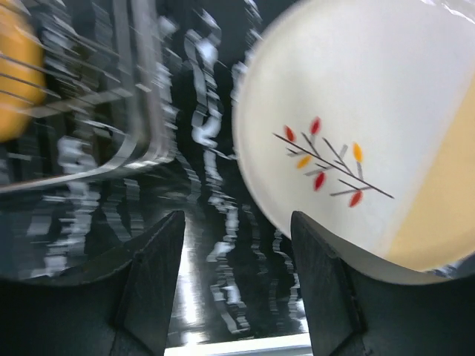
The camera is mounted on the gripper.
Left or right: which lateral move takes the gripper away from the dish rack located at (98, 126)?
Right

Looking at this image, would you say the plate located at (353, 122) sits within 6.4 cm of the gripper's fingertips in a direct line? Answer yes or no.
No

